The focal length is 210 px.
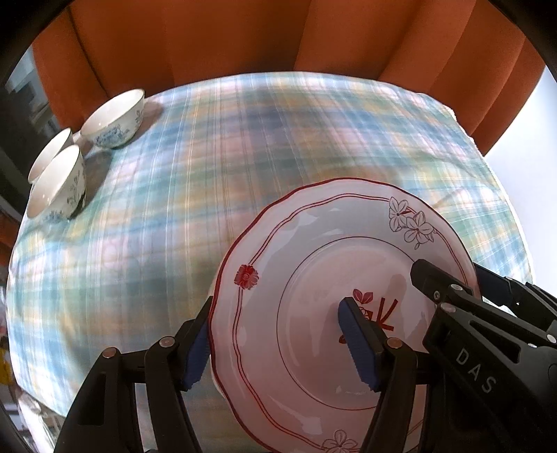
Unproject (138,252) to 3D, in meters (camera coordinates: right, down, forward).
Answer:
(-0.156, 0.010, 0.196)

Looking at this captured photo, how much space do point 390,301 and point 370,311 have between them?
1.6 cm

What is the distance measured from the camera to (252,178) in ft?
0.795

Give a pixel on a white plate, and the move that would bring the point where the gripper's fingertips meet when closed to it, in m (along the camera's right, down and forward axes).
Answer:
[313,264], offset (0.020, -0.022, 0.000)

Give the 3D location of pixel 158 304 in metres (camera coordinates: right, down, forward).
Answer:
(-0.120, 0.060, 0.178)

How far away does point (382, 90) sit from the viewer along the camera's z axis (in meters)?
0.377

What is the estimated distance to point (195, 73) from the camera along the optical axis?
1.047ft

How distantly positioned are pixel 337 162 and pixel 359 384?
25.2cm

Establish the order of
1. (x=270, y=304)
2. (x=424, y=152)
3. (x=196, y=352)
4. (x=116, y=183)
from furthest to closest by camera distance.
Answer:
(x=424, y=152), (x=116, y=183), (x=270, y=304), (x=196, y=352)

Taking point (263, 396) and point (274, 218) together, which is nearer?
point (263, 396)

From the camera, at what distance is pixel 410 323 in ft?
0.383

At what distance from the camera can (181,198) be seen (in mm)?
226

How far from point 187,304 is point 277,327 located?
0.363 ft

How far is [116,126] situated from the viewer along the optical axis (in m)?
0.202

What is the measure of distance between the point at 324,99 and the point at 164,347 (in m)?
0.430

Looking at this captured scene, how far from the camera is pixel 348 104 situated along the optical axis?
1.096 ft

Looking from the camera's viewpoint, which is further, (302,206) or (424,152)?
(424,152)

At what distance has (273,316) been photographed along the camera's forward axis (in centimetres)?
11.4

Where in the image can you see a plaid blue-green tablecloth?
[278,139]
